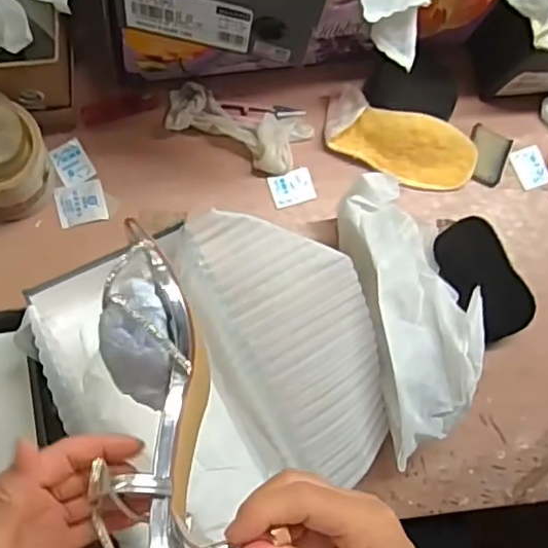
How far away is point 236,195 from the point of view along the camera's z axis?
66.7 centimetres

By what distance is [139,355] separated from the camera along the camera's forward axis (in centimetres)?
31.8

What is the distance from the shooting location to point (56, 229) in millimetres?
625

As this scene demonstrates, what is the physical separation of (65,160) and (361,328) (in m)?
0.346

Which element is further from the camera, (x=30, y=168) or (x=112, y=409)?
(x=30, y=168)

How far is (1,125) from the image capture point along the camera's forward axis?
53.5 cm

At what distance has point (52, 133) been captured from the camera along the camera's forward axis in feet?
2.105

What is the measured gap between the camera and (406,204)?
0.703m

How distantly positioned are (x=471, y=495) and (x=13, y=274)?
0.523m

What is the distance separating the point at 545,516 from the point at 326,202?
2.289 feet

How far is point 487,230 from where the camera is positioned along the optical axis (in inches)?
26.41

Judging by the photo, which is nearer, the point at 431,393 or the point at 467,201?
the point at 431,393

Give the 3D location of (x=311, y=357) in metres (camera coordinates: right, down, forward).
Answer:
(0.031, 0.074, 0.547)

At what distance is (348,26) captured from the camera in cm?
64.8

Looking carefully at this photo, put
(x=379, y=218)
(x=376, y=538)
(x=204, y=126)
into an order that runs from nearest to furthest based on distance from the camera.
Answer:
1. (x=376, y=538)
2. (x=379, y=218)
3. (x=204, y=126)

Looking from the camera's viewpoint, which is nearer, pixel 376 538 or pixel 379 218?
pixel 376 538

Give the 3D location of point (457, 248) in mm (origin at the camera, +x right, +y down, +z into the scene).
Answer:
(187, -24, 674)

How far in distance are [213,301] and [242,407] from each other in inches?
4.73

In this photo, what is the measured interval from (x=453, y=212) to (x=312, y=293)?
23.7cm

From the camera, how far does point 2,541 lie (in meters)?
0.263

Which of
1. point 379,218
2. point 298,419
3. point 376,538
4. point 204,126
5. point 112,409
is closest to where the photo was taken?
point 376,538

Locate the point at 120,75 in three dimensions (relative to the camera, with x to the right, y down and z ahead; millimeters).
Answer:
(-164, -209, 670)

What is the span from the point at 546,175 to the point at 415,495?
1.238 feet
